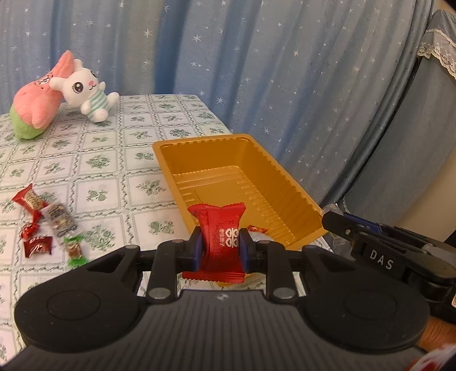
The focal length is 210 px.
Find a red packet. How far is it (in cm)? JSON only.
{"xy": [221, 242], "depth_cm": 13.3}
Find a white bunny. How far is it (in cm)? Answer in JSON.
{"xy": [85, 91], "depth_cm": 40.5}
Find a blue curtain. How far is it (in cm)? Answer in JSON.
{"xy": [256, 71], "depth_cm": 75.3}
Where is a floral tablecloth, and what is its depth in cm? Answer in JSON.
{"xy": [114, 171], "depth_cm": 36.5}
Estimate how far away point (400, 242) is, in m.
0.109
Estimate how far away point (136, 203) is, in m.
0.328
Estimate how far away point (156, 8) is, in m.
0.469
